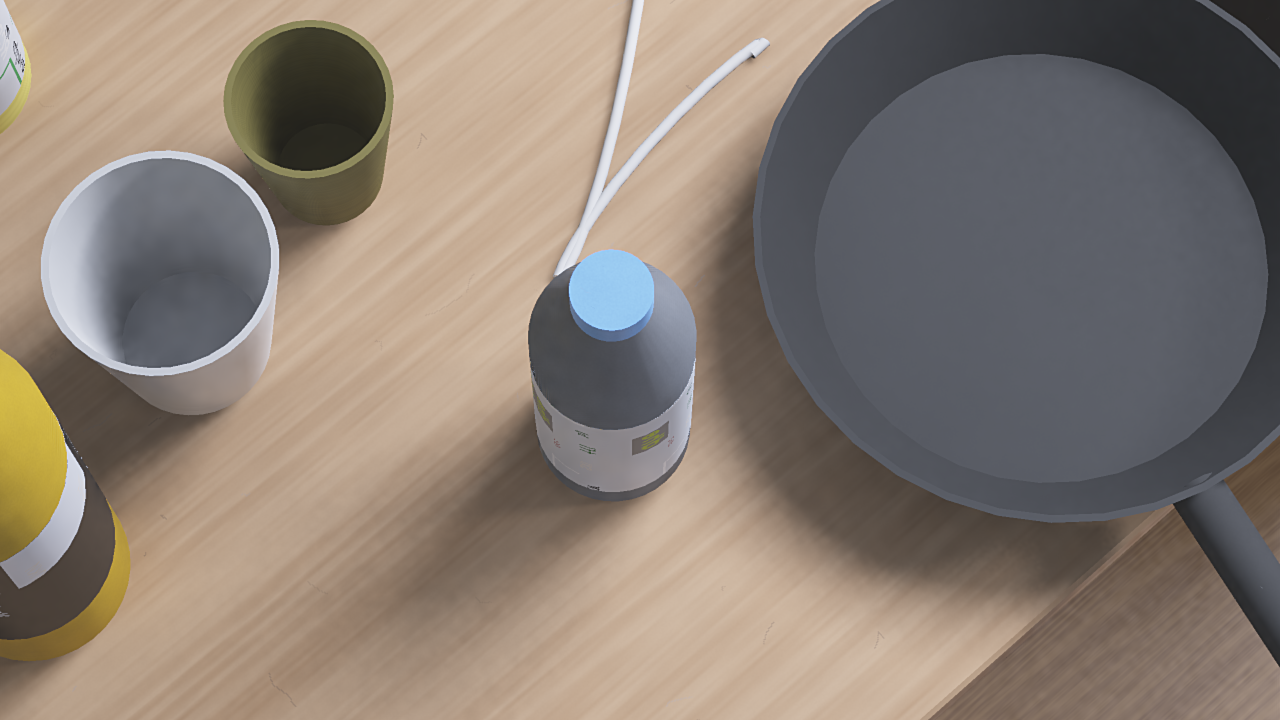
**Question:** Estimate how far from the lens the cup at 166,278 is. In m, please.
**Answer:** around 1.29 metres

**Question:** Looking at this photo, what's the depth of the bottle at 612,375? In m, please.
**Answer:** around 1.14 metres

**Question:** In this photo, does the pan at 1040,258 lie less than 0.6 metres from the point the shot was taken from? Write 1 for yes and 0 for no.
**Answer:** 0

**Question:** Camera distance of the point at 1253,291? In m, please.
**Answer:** around 1.30 metres

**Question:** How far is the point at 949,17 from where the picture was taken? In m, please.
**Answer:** around 1.31 metres

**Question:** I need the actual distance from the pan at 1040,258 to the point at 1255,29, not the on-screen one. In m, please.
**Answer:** around 0.50 metres

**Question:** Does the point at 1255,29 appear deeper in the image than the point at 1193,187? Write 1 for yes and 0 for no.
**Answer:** 1

